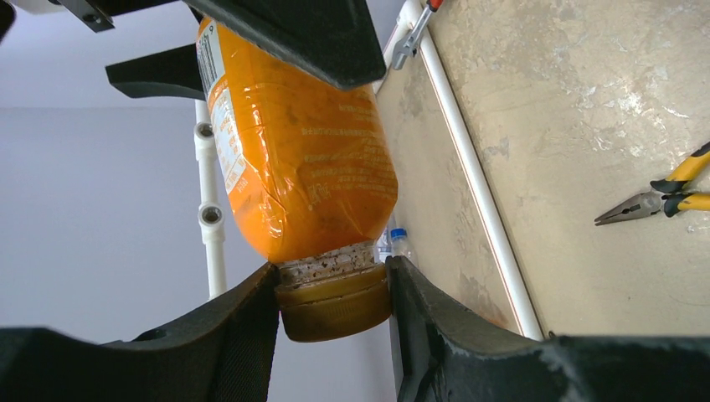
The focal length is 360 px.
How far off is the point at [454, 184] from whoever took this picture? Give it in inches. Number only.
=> 23.8
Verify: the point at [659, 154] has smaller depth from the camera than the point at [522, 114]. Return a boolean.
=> true
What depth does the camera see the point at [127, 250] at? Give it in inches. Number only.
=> 28.4
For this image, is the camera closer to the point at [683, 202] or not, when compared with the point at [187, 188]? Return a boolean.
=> true
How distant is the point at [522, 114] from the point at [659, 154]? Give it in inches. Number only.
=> 6.5
